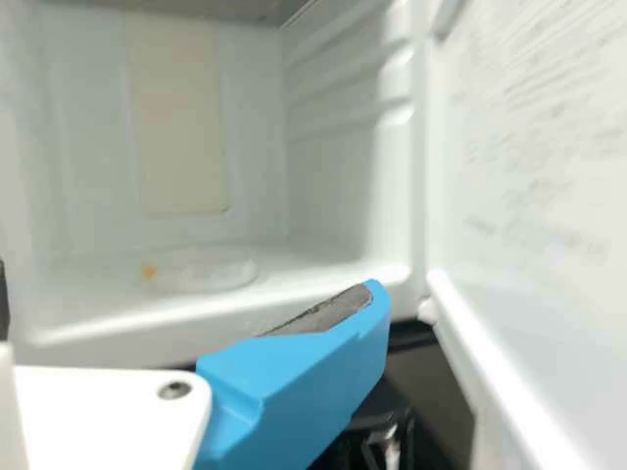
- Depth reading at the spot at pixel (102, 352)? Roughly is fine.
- 26cm
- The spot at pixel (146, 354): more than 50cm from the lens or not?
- nope
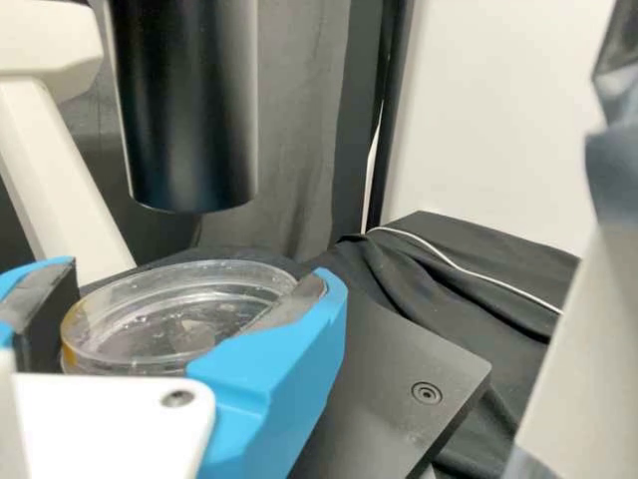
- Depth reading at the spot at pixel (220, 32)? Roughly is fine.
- 11cm
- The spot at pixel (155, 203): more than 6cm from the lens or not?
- yep
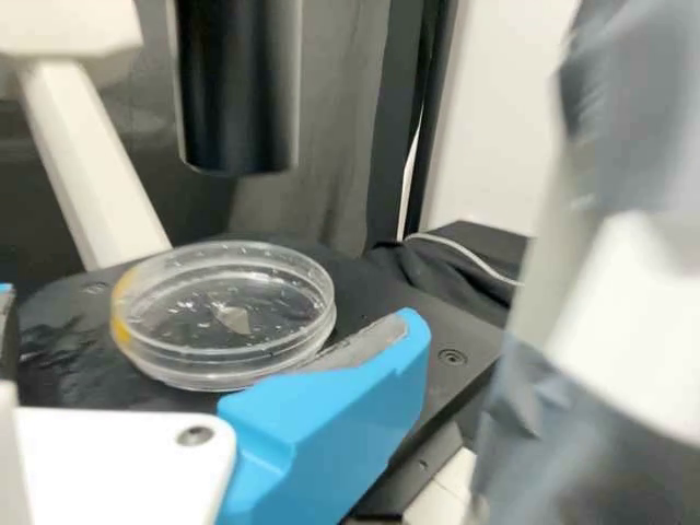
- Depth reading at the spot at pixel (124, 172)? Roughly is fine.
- 28cm
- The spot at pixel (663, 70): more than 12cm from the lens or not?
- nope
